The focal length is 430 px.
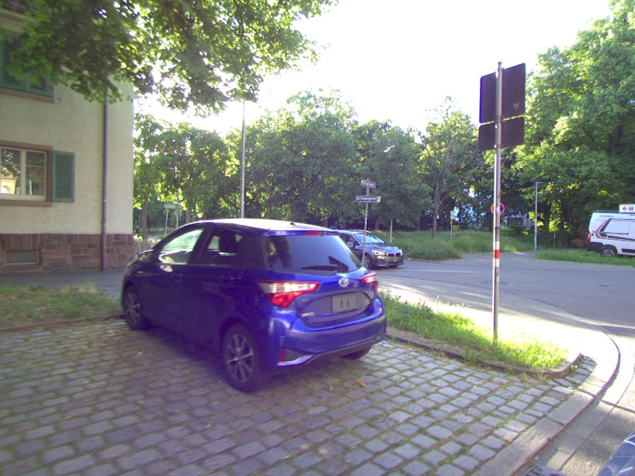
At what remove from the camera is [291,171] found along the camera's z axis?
3100cm

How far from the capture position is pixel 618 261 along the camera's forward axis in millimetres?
20919

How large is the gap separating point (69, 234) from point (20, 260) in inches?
52.4

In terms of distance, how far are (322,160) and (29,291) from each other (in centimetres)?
2624

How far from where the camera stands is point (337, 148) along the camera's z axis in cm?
3309

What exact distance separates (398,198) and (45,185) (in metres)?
18.9

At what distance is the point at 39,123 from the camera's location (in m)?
11.0

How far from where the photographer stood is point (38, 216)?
1110 centimetres

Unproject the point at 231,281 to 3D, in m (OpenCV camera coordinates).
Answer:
(-0.81, 0.39, 3.99)

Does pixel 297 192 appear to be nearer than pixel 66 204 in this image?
No

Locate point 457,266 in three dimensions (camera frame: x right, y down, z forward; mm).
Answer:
(5905, 1160, 18567)

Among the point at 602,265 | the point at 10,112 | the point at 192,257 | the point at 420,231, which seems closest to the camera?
the point at 192,257

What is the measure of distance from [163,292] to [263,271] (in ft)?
5.65

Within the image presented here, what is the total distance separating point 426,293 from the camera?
9919mm

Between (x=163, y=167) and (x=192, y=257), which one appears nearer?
(x=192, y=257)

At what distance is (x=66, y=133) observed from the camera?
11.5 meters

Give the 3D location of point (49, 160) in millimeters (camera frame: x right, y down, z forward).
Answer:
(-7295, -2025, 11210)

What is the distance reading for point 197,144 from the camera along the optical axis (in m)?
24.3

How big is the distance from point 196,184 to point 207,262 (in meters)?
22.1

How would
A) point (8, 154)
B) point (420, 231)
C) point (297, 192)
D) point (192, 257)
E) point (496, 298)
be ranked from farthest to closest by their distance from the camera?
point (420, 231), point (297, 192), point (8, 154), point (496, 298), point (192, 257)

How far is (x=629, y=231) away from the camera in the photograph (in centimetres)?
2293

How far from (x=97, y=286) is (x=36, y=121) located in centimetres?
560

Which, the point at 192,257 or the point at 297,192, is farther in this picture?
the point at 297,192
